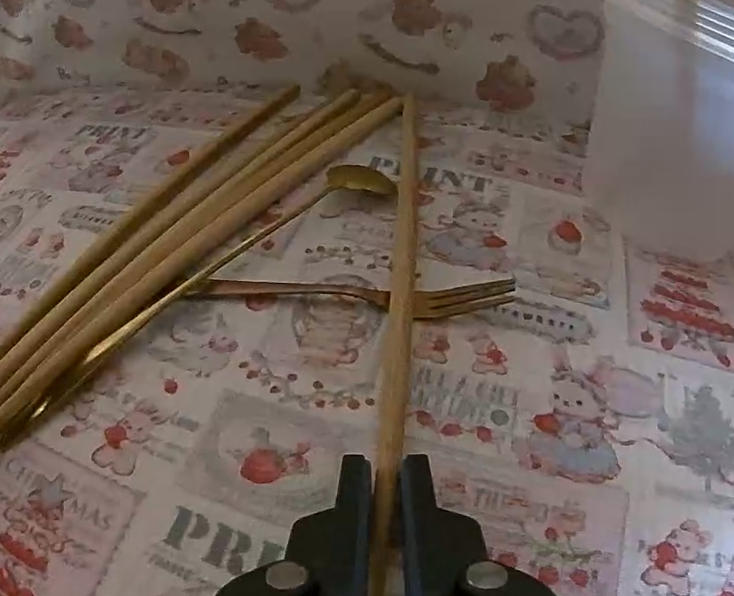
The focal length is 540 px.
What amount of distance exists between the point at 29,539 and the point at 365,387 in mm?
108

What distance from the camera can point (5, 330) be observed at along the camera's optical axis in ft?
0.542

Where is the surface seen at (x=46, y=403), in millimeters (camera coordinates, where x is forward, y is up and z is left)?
(143, -31, 101)

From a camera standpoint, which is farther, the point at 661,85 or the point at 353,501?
the point at 661,85

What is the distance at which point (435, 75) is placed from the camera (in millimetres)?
254

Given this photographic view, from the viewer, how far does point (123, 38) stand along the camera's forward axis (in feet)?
0.884

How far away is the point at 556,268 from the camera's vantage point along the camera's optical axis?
7.20 inches

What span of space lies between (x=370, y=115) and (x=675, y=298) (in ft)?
0.524

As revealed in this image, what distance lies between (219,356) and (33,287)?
0.302 feet

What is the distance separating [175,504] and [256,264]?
0.090 m

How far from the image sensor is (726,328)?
0.164 m

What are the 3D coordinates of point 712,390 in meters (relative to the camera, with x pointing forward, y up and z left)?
(0.146, -0.029, -0.113)

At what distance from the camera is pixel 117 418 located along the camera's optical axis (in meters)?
0.142

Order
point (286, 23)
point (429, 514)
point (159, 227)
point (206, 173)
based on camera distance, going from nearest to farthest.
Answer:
point (429, 514), point (159, 227), point (206, 173), point (286, 23)

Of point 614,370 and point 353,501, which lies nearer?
point 353,501

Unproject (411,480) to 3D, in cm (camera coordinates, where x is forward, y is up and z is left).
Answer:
(10.9, -3.9, -0.9)

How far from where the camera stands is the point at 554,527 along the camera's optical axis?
119 mm

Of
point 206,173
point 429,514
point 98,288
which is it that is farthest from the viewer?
point 206,173

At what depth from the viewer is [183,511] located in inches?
4.85

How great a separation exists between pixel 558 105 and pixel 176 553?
10.03 inches

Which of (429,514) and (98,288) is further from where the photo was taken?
(98,288)

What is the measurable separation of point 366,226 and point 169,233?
74 millimetres

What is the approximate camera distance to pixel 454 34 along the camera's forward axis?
0.235 metres
